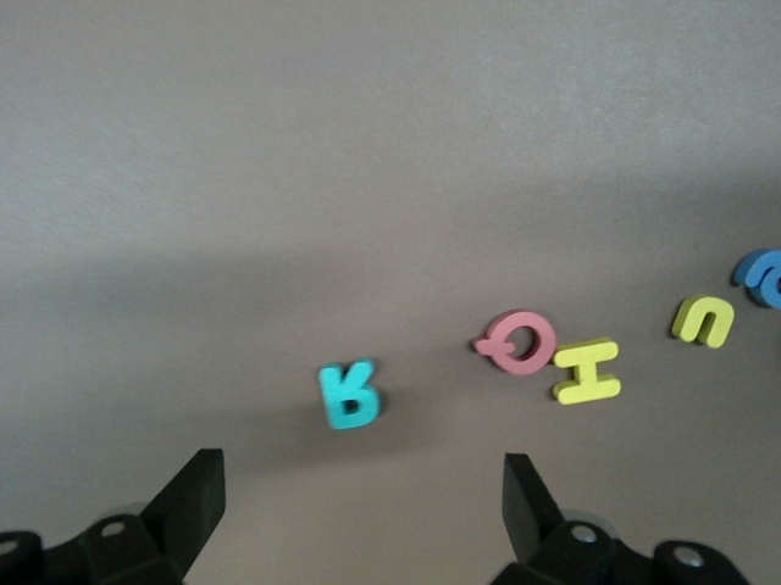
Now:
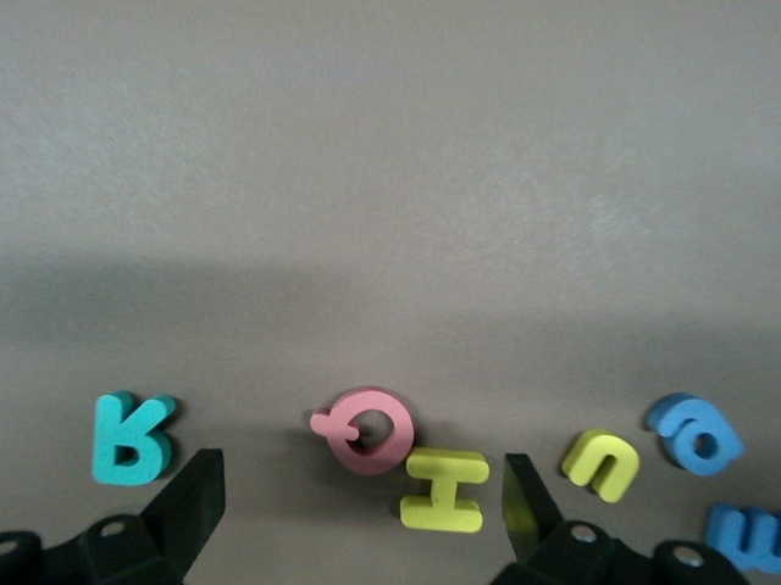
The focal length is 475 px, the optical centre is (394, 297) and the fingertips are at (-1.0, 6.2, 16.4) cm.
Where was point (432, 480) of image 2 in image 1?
[576, 365]
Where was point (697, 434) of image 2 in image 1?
[777, 278]
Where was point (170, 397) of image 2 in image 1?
[368, 358]
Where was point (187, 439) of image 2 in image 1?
[388, 384]
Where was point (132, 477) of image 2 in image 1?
[358, 420]
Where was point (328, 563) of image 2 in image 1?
[513, 445]
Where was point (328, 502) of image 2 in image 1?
[502, 402]
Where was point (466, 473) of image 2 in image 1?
[601, 354]
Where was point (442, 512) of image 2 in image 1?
[589, 387]
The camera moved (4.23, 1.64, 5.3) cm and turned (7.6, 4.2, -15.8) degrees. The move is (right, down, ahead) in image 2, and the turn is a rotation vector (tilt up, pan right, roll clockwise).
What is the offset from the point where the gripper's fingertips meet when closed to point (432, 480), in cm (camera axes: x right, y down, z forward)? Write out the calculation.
In image 1: (576, 365)
Lens distortion: small
With the camera's turn undone = (576, 365) rotated by (-7.6, -4.2, 15.8) degrees = (509, 471)
Parallax in x = 509 − 432 = 77 px
Pixels from centre = 509 − 394 = 115 px
Depth = (focal length × move right − pixels from centre × move ahead) / parallax = (475 × 4.23 − 115 × 5.3) / 77 = (2009.25 − 609.5) / 77 = 1399.75 / 77 = 18.2 cm
Right of the camera = (x − centre x) × depth / focal length = (432 − 394) × 18.2 / 475 = 1.5 cm
Down from the camera = (y − centre y) × depth / focal length = (480 − 297) × 18.2 / 475 = 7.0 cm
From the fingertips = (right, down, depth) − fingertips = (1.5, 7.0, 18.2) − (-1.0, 6.2, 16.4) = (2.5, 0.8, 1.8) cm
Is that point where the fingertips would close? no
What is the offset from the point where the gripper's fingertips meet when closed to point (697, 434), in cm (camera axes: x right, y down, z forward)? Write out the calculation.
In image 1: (777, 278)
Lens distortion: small, but the point shifts too little to triangulate reliably
Depth ≈ 18.2 cm
Right of the camera ≈ 11.8 cm
Down from the camera ≈ 5.3 cm
From the fingertips = (right, down, depth) − fingertips = (11.8, 5.3, 18.2) − (-1.0, 6.2, 16.4) = (12.8, -0.9, 1.8) cm
Is that point where the fingertips would close? no
